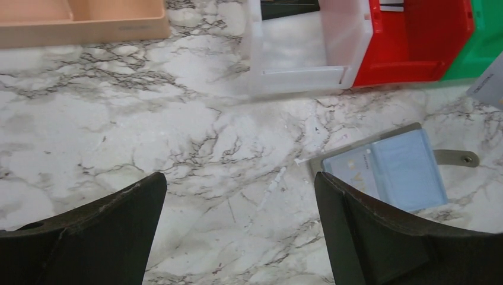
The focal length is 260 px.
Input: How far away along the pointing direction is the red bin at (x=422, y=35) from the gripper fingertips?
Output: 23.0 centimetres
Input: What is the current distance between the fingertips and the white bin at (x=304, y=48)?
Output: 22.9 centimetres
Input: sideways offset the red bin at (x=422, y=35) vs gripper
Output: Right by 22.2 centimetres
